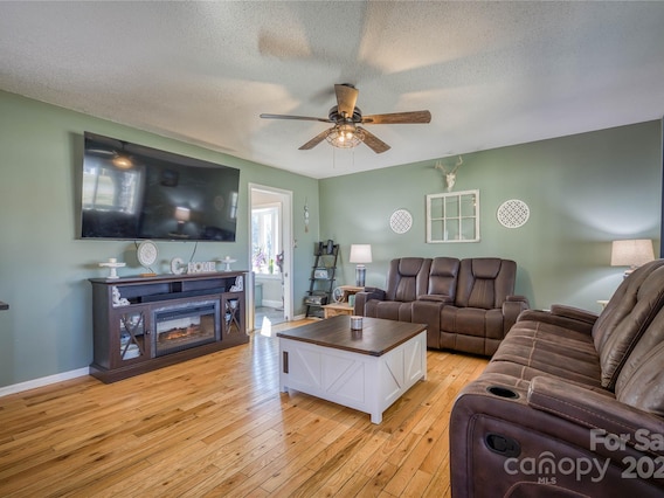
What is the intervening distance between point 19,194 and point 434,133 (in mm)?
4016

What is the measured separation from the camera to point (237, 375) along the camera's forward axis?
3.05 m

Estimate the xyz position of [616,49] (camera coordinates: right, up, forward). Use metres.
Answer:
(1.89, 1.32, 2.11)

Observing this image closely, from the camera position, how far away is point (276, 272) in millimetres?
6686

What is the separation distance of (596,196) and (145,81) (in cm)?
466

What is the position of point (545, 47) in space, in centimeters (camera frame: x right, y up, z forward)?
(140, 132, 209)

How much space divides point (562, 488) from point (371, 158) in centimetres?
423

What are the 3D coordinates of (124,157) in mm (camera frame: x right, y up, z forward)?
(-2020, 895, 3169)

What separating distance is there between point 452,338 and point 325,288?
267 cm

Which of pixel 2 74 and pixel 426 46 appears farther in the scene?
pixel 2 74

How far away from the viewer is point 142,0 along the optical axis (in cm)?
173

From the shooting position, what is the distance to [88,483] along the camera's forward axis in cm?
167

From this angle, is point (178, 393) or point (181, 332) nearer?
point (178, 393)

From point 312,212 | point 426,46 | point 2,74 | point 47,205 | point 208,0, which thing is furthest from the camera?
point 312,212

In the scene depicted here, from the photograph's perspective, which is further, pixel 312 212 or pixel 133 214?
pixel 312 212

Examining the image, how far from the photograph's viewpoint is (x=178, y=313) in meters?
3.52

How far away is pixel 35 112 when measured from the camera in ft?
9.37

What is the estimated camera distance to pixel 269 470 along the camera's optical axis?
5.67 ft

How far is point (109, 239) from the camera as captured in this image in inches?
125

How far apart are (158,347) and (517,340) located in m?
3.28

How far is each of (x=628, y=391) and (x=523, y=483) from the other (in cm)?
57

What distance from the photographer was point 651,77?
2469 millimetres

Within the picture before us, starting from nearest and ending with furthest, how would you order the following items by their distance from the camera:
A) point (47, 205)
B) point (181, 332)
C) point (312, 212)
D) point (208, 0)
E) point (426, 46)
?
1. point (208, 0)
2. point (426, 46)
3. point (47, 205)
4. point (181, 332)
5. point (312, 212)
